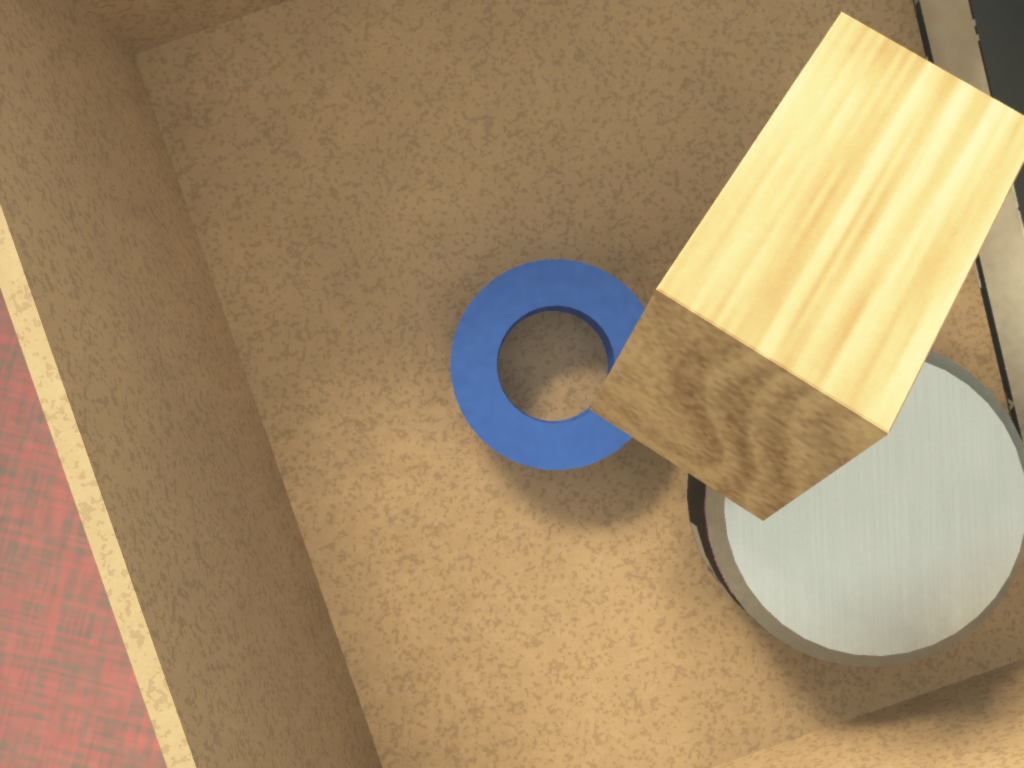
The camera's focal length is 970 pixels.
What's the camera depth reading for the can seen at (x=884, y=533)?
Approximately 24.7 cm.
Camera distance of point (x=656, y=66)?
Approximately 28.2 cm.
camera to the block seen at (x=818, y=274) distance pls
Approximately 18.1 cm.
What's the z-distance of point (x=154, y=595) from the camera?
Approximately 17.2 cm.
Give the 3D distance separating the block seen at (x=818, y=274) and point (x=940, y=322).
Approximately 2.4 cm.
Less than 60 cm from the camera: is that where point (x=979, y=518) is?
Yep.
What distance separates point (x=422, y=167) from the camera?
Approximately 28.2 cm.
How far into the scene is point (x=776, y=494), counting from the camera?
Approximately 21.2 cm.
